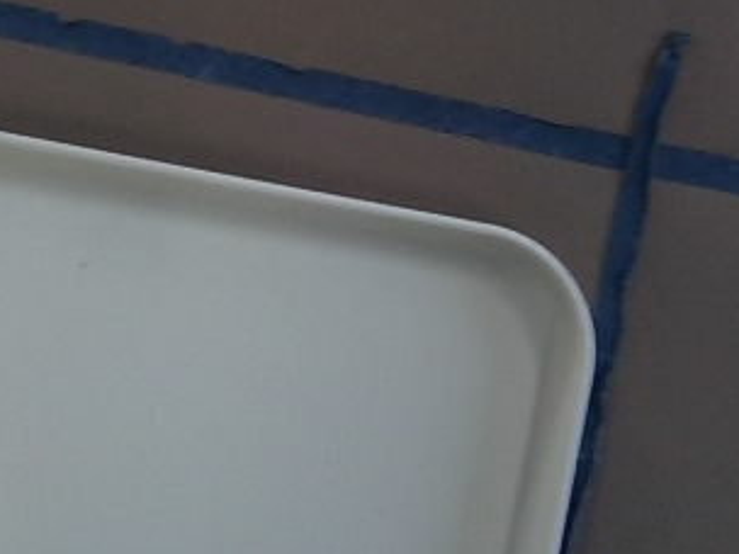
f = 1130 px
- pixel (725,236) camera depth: 12.4 inches.
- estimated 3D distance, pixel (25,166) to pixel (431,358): 4.7 inches.
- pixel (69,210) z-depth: 11.7 inches.
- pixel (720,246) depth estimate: 12.4 inches.
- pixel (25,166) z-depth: 11.6 inches.
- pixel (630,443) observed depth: 12.2 inches.
